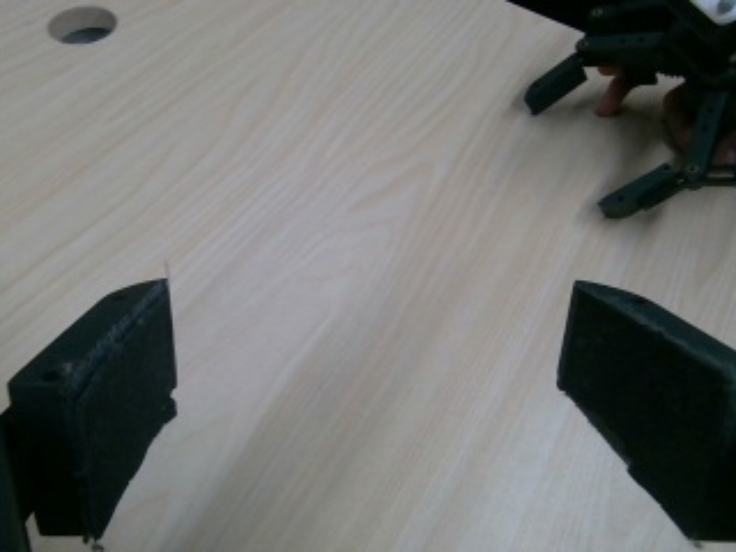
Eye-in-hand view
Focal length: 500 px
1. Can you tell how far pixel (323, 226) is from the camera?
28.7 centimeters
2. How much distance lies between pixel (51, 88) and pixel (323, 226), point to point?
21.3 centimeters
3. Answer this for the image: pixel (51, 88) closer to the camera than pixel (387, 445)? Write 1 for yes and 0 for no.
0
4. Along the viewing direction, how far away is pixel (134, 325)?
7.7 centimeters
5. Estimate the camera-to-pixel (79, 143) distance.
29.5 centimeters
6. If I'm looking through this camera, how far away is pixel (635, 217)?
32.4 centimeters
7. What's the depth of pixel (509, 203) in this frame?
31.5 centimeters
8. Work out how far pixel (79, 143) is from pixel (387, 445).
25.6 centimeters
